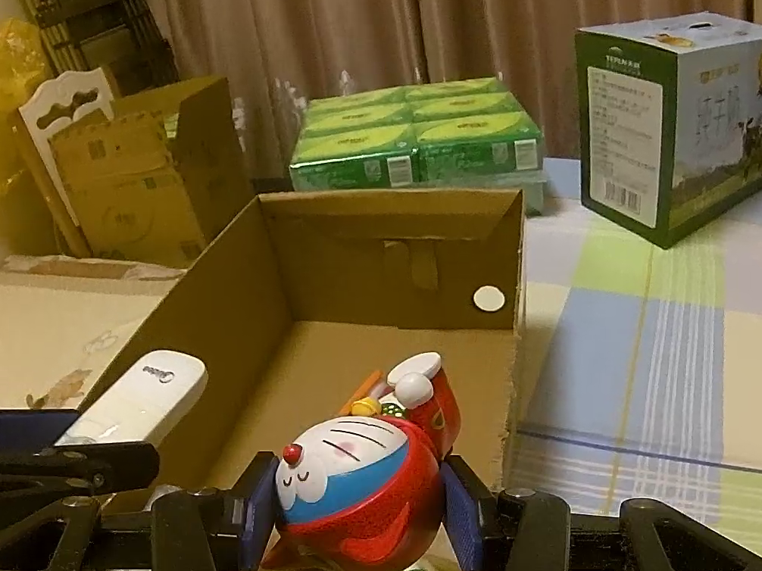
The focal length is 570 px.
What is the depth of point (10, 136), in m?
1.208
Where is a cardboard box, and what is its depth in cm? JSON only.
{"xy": [156, 178], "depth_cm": 114.8}
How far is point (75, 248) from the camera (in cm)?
136.0
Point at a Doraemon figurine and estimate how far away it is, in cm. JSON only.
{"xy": [358, 482], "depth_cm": 11.6}
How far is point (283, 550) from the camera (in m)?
0.124
